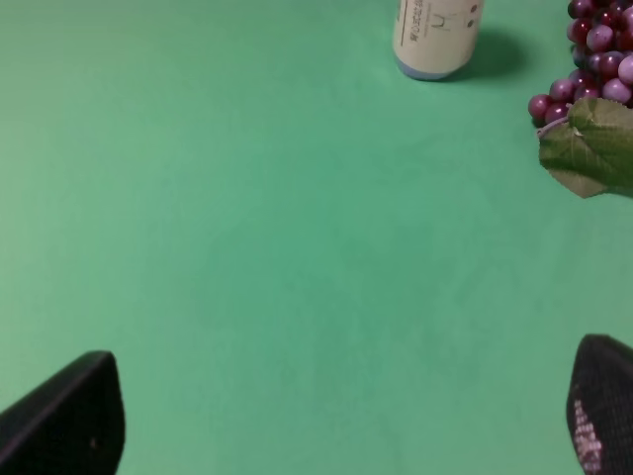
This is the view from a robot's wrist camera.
Input: Give an estimate of the distance between the point at <471, 130> and the point at <222, 220>. Report lengths in centimetres.
Output: 18.9 cm
Input: Give an estimate of the distance between the point at <223, 47> and the point at <471, 110>. Report lengths in centimetres.
Output: 20.2 cm
Input: Give an estimate of the distance between the point at <259, 329> and the point at <617, 189>. Report lengths in centimetres.
Output: 25.3 cm
Input: Who's farther from the camera here, the point at <223, 47> or the point at <222, 220>?
Output: the point at <223, 47>
Input: Along the viewing direction, how far away is the point at <259, 329> (centimetres)?
Output: 35.6 cm
